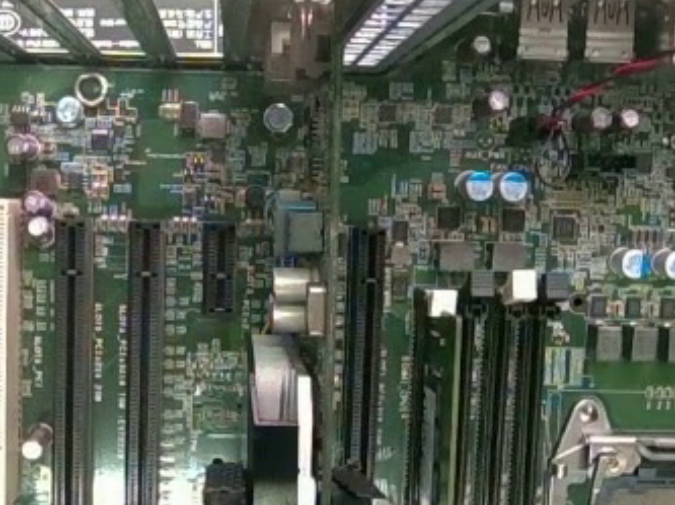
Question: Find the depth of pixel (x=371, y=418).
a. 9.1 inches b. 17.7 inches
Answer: a.

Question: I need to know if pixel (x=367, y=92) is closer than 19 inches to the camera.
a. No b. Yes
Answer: b.

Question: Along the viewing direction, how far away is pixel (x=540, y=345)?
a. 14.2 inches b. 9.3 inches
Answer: b.

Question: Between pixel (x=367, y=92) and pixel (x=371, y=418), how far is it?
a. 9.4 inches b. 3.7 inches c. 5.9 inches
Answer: b.

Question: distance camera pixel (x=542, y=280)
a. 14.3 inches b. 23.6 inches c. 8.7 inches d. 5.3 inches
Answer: c.

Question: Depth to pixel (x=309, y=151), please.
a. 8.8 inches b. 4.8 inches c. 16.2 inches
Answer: a.

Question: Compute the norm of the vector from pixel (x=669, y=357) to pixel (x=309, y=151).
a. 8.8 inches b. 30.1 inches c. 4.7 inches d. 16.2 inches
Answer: c.

